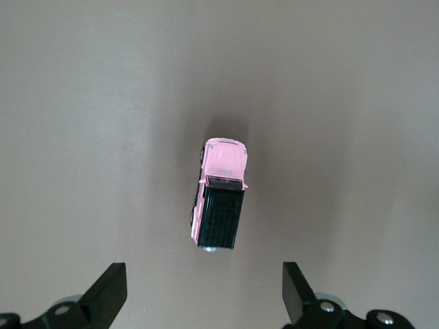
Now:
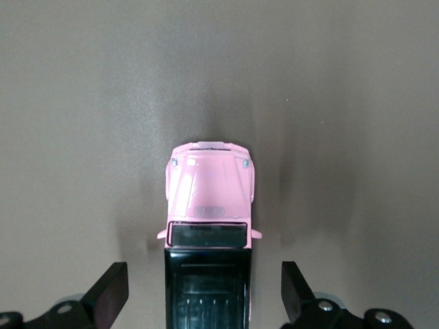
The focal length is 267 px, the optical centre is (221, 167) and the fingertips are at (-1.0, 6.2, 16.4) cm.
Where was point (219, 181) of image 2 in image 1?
[231, 158]
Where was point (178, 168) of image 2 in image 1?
[212, 150]
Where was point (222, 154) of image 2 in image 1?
[234, 146]
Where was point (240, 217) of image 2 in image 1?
[239, 177]
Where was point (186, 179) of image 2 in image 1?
[215, 156]
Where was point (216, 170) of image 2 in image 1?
[230, 153]
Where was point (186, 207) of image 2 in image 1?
[215, 169]
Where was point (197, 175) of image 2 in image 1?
[221, 155]
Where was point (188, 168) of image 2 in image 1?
[217, 150]
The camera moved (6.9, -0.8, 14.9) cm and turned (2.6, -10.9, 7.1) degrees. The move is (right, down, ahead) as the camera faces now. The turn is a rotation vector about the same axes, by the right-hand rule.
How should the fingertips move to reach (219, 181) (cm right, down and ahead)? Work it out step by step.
Match in image 1: (231, 158)
Lens distortion: small
With the camera's turn undone = (231, 158) rotated by (-2.6, 10.9, -7.1) degrees = (282, 166)
Shift in x = 282 - 219 = 63 px
Pixels from centre = 282 - 221 = 61 px
Depth = (focal length * move right - pixels from centre * move ahead) / shift = (267 * 6.9 - 61 * 14.9) / 63 = (1842.3 - 908.9) / 63 = 933.4 / 63 = 14.8 cm
Right of the camera = (x - centre x) * depth / focal length = (219 - 221) * 14.8 / 267 = -0.1 cm
Down from the camera = (y - centre y) * depth / focal length = (181 - 167) * 14.8 / 267 = 0.8 cm
Offset = (right, down, depth) - fingertips = (-0.1, 0.8, 14.8) - (-1.0, 6.2, 16.4) = (0.9, -5.4, -1.6) cm
If I closed now, would that point be between the fingertips? no
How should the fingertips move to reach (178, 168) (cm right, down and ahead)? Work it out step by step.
Match in image 1: (212, 150)
Lens distortion: small
With the camera's turn undone = (212, 150) rotated by (-2.6, 10.9, -7.1) degrees = (262, 160)
Shift in x = 262 - 178 = 84 px
Pixels from centre = 262 - 221 = 41 px
Depth = (focal length * move right - pixels from centre * move ahead) / shift = (267 * 6.9 - 41 * 14.9) / 84 = (1842.3 - 610.9) / 84 = 1231.4 / 84 = 14.7 cm
Right of the camera = (x - centre x) * depth / focal length = (178 - 221) * 14.7 / 267 = -2.4 cm
Down from the camera = (y - centre y) * depth / focal length = (168 - 167) * 14.7 / 267 = 0.1 cm
Offset = (right, down, depth) - fingertips = (-2.4, 0.1, 14.7) - (-1.0, 6.2, 16.4) = (-1.4, -6.1, -1.7) cm
If I closed now, would that point be between the fingertips? no
